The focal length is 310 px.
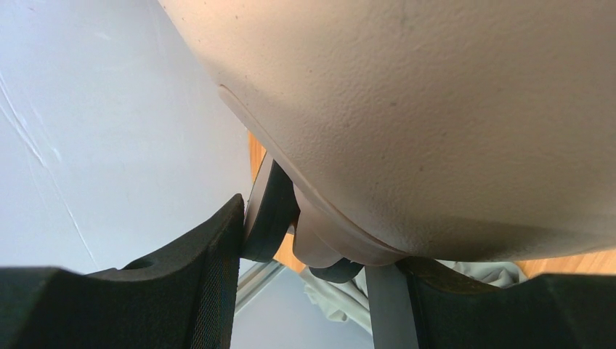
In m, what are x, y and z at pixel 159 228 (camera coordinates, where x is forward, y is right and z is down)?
(0.391, -0.193, 0.064)

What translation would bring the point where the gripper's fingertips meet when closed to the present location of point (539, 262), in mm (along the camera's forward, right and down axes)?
(138, 210, 60)

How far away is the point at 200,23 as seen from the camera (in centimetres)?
6.5

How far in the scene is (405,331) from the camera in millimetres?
70

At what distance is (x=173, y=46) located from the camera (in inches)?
13.12

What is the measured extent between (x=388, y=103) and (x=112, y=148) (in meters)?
0.34

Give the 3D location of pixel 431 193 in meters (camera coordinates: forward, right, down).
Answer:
(0.064, 0.024, 0.003)

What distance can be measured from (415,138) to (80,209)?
14.00 inches

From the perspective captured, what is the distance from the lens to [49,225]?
289 millimetres

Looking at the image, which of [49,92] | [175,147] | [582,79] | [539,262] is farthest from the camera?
[175,147]

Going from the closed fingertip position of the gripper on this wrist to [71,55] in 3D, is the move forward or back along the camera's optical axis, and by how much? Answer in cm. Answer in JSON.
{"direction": "forward", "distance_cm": 11.4}

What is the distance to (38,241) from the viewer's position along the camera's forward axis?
28.6 cm

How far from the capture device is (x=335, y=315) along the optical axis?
46.0 centimetres

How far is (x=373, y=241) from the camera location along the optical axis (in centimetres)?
8.2

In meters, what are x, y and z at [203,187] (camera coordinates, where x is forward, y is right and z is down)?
(0.429, -0.151, 0.013)

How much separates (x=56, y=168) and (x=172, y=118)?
4.79 inches

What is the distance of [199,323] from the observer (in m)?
0.06

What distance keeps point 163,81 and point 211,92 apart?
0.217 feet

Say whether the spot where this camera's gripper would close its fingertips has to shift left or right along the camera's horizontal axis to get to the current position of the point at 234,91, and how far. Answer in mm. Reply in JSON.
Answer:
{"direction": "left", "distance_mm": 18}

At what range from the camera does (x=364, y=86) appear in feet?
0.18

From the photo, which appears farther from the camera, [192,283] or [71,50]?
[71,50]

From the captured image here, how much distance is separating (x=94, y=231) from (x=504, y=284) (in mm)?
417

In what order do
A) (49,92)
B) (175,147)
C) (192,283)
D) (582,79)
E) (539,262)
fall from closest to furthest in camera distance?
(582,79) < (192,283) < (49,92) < (539,262) < (175,147)

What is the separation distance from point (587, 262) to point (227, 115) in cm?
41.7

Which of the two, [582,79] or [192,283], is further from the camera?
[192,283]

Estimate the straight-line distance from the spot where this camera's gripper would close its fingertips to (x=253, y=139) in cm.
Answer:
33.7
